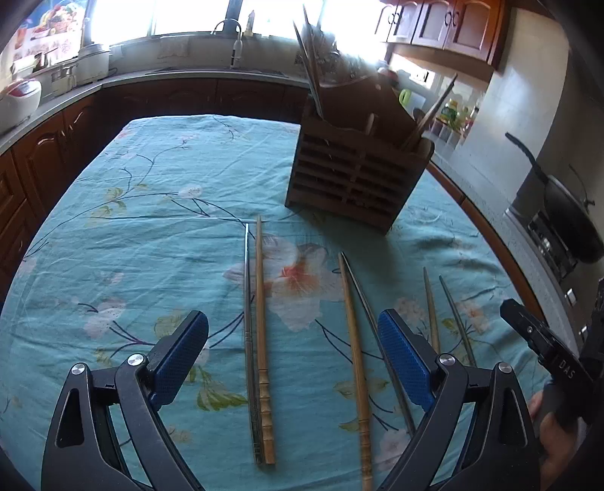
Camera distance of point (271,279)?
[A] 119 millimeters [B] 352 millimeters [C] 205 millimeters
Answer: C
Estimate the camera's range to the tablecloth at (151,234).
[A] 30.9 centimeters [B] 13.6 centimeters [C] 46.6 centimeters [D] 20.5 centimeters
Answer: D
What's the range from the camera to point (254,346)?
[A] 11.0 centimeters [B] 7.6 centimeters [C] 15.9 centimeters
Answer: C
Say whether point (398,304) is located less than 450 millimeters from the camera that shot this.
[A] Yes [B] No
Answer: A
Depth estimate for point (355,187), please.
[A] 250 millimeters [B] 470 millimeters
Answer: A
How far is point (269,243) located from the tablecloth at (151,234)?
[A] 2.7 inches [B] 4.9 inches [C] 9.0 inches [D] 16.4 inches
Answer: B
